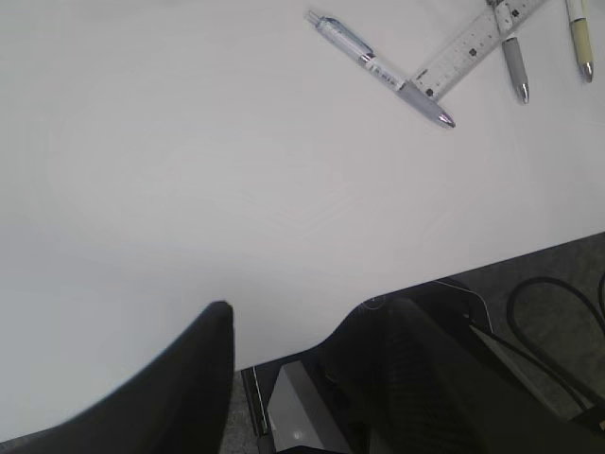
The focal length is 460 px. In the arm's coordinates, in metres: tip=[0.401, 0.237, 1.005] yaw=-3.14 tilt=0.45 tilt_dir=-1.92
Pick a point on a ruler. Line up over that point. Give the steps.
Ruler: pixel (457, 61)
Where the gripper would land: (255, 270)
Gap right in the image: about 0.165 m
Gap up in the image: about 0.175 m
Image right, in the arm's axes = (cos(yaw), sin(yaw)) = (cos(-3.14), sin(-3.14)) = (-1.000, -0.002)
Image up, in the arm's axes = (-sin(yaw), cos(yaw)) = (0.002, -1.000)
Move = gap right * image right + gap up * image up = 0.165 * (-1.000, -0.002) + 0.175 * (0.002, -1.000) = (-0.165, -0.175) m
New position = tip + move = (0.401, 0.237) + (-0.165, -0.175) = (0.236, 0.062) m
Distance to move = sqrt((-0.165)^2 + (-0.175)^2) = 0.241 m
Lined up to begin with (within 0.02 m)? 0.241 >= 0.02, so no
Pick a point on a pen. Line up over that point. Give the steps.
Pen: pixel (331, 28)
Where the gripper would land: (255, 270)
Gap right in the image: about 0.056 m
Gap up in the image: about 0.191 m
Image right, in the arm's axes = (cos(yaw), sin(yaw)) = (cos(-3.14), sin(-3.14)) = (-1.000, -0.002)
Image up, in the arm's axes = (-sin(yaw), cos(yaw)) = (0.002, -1.000)
Move = gap right * image right + gap up * image up = 0.056 * (-1.000, -0.002) + 0.191 * (0.002, -1.000) = (-0.056, -0.191) m
New position = tip + move = (0.401, 0.237) + (-0.056, -0.191) = (0.345, 0.046) m
Distance to move = sqrt((-0.056)^2 + (-0.191)^2) = 0.199 m
Lined up to begin with (within 0.02 m)? 0.199 >= 0.02, so no
